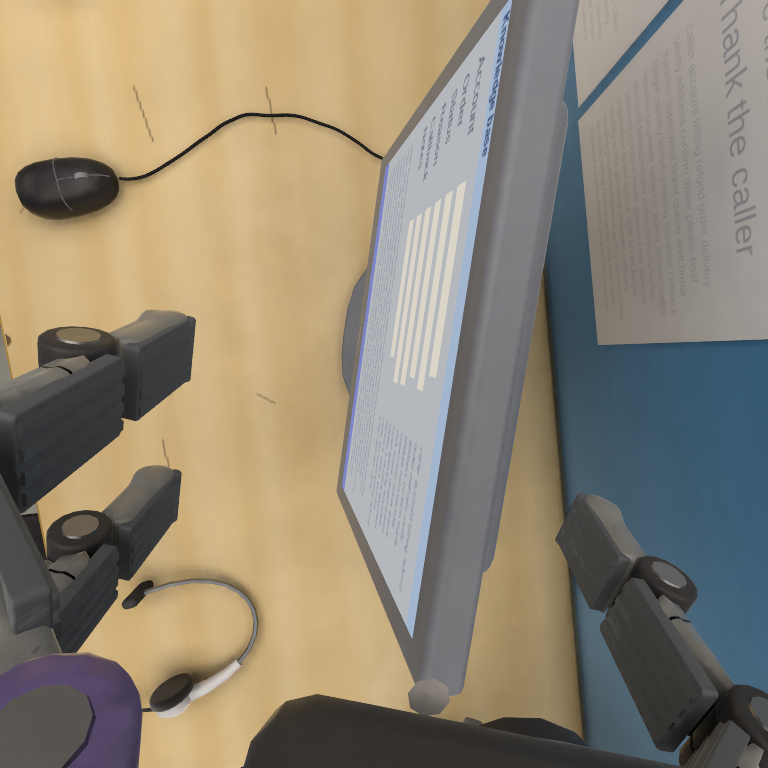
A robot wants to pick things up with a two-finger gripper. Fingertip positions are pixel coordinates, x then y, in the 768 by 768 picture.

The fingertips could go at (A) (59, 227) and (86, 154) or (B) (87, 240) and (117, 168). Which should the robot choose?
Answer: A

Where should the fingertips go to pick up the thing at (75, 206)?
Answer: [[63, 154], [82, 224]]

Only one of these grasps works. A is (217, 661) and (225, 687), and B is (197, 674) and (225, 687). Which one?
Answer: A

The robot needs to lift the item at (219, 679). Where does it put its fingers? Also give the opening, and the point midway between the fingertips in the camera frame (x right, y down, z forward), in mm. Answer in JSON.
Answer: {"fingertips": [[209, 666], [213, 695]], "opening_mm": 40, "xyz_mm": [-219, 377, 583]}

